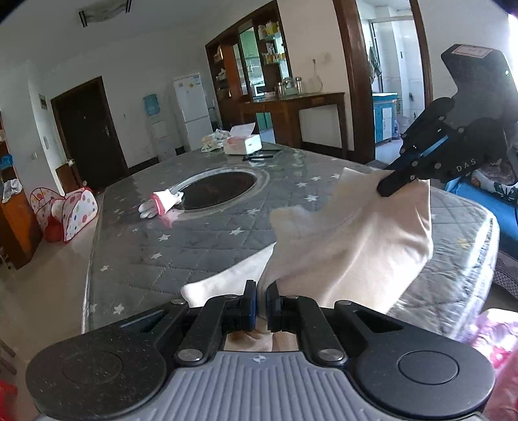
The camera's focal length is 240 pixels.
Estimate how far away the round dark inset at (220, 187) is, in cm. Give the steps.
Real size ≈ 20.6 cm
Opposite edges: (182, 200), (255, 176)
Size in the image = √((255 − 182)² + (200 − 176)²) = 77 px
Depth = focal length × real size / size in the image = 240 × 20.6 / 77 = 64.2 cm
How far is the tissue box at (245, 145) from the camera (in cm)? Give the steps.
Real size ≈ 14.3 cm
Opposite edges: (223, 147), (261, 144)
Size in the image = √((261 − 223)² + (147 − 144)²) = 38 px
Depth = focal length × real size / size in the image = 240 × 14.3 / 38 = 90.3 cm
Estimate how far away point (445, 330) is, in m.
0.18
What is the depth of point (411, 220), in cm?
19.9
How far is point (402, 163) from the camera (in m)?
0.21
